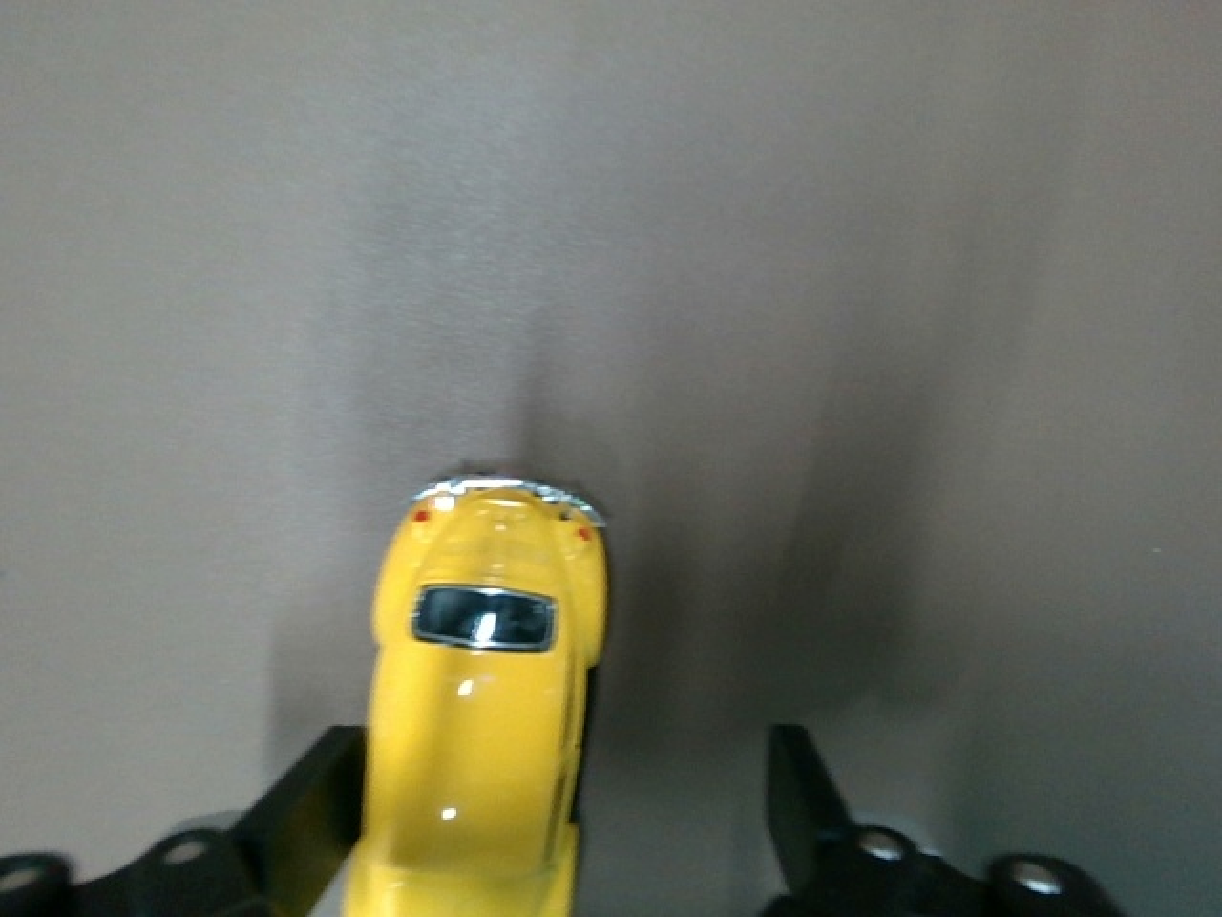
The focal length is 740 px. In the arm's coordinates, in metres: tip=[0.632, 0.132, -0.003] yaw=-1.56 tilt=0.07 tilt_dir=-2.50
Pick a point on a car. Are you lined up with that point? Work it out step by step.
Car: pixel (487, 709)
Spot straight below the gripper: (570, 746)
Gap right in the picture ≈ -0.013 m
Gap up in the picture ≈ 0.023 m
Picture right, in the arm's axes = (cos(yaw), sin(yaw)) = (cos(-1.56), sin(-1.56)) = (0.011, -1.000)
Picture up, in the arm's axes = (-sin(yaw), cos(yaw)) = (1.000, 0.011)
Move = gap right × picture right + gap up × picture up = -0.013 × (0.011, -1.000) + 0.023 × (1.000, 0.011) = (0.023, 0.013) m
Goal = tip + move = (0.632, 0.132) + (0.023, 0.013) = (0.655, 0.145) m
Length of the move = √(0.023² + 0.013²) = 0.026 m
Lined up (within 0.02 m)? 0.026 ≥ 0.02, so no
